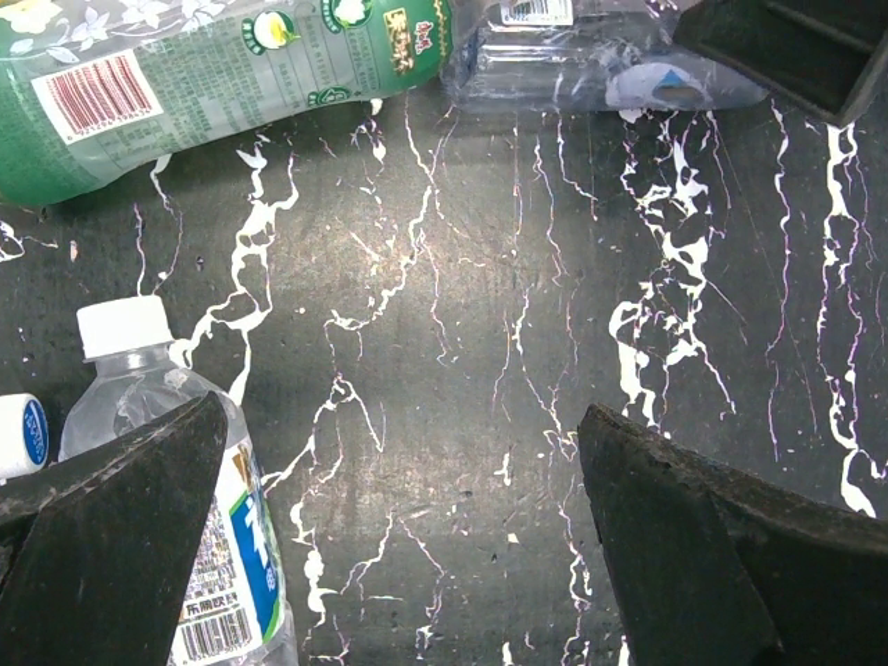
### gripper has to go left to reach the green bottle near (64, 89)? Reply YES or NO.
YES.

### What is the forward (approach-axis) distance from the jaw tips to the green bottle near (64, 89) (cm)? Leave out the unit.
10.0

